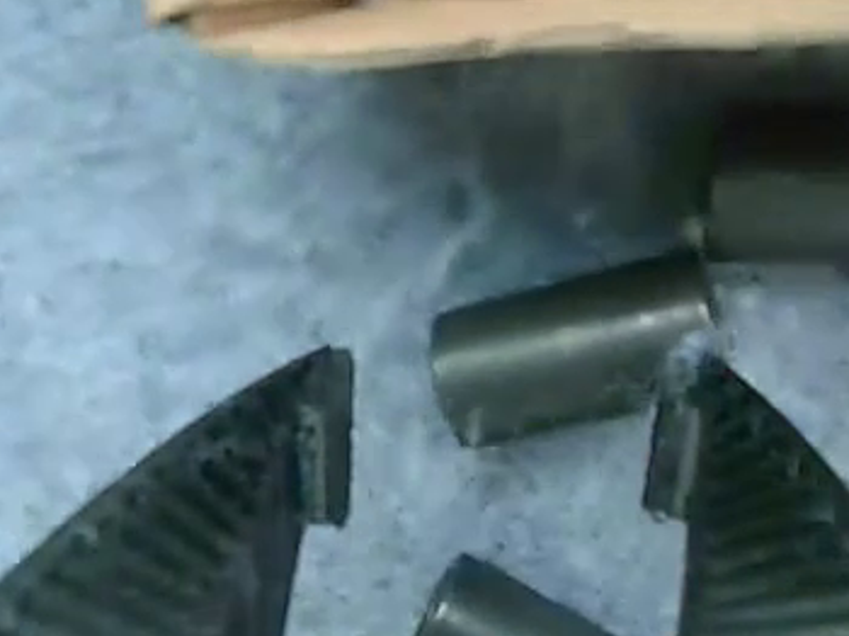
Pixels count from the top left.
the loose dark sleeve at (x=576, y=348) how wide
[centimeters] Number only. 1.7
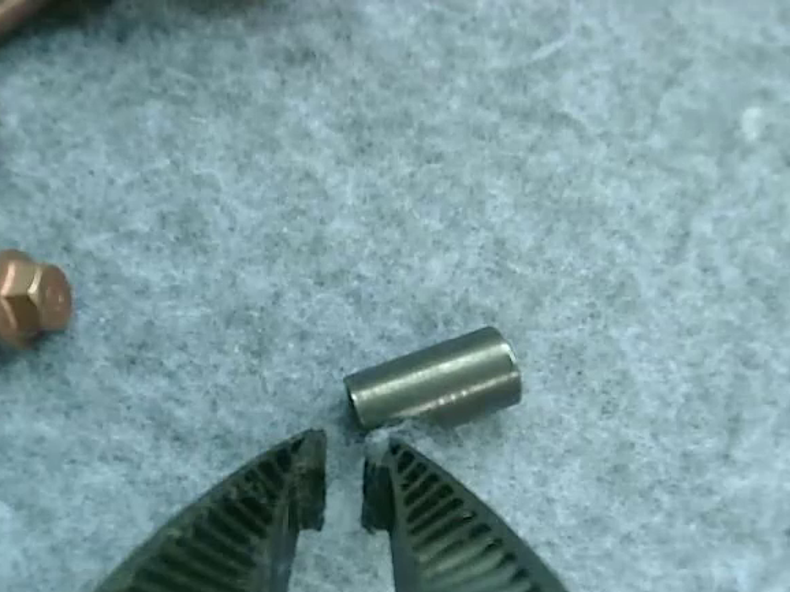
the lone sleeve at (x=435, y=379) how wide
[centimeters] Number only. 1.7
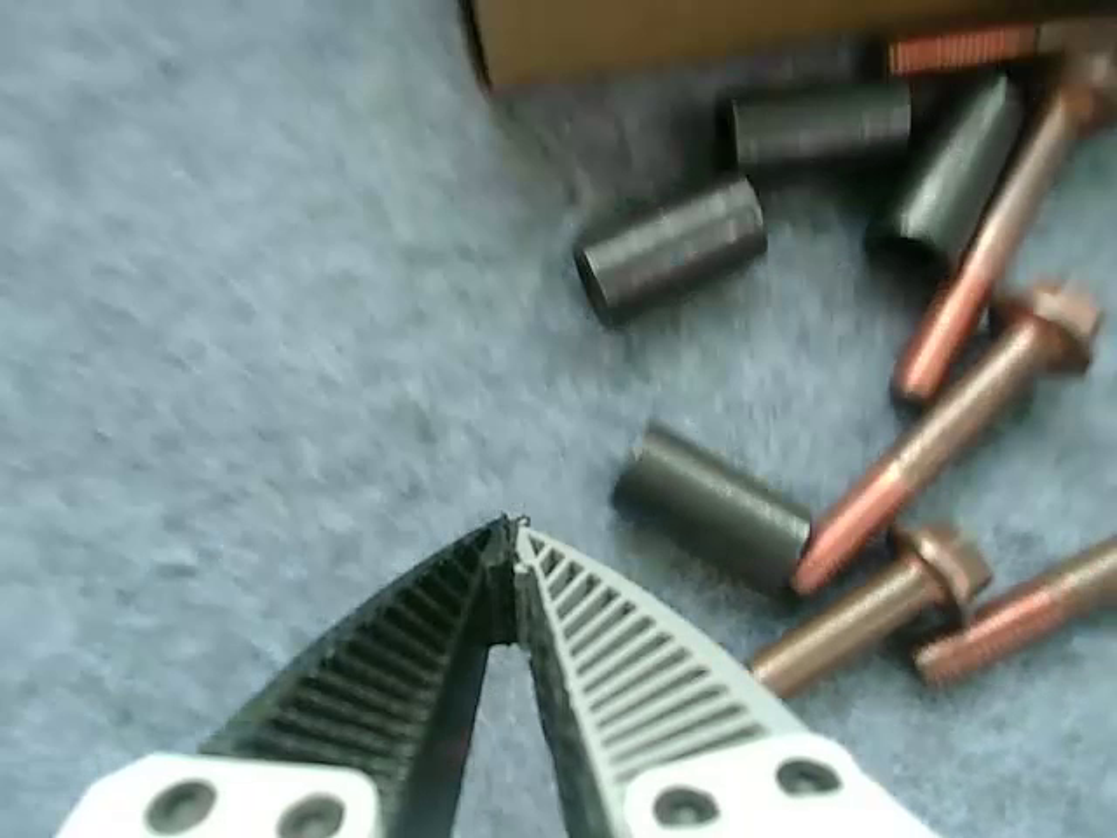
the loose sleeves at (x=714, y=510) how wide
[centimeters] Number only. 1.7
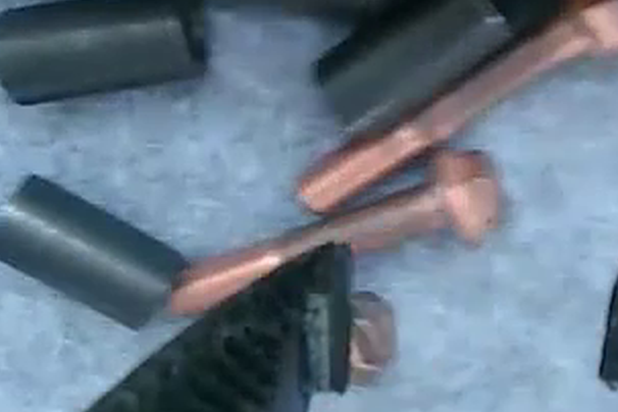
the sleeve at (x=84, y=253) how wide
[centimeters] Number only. 1.8
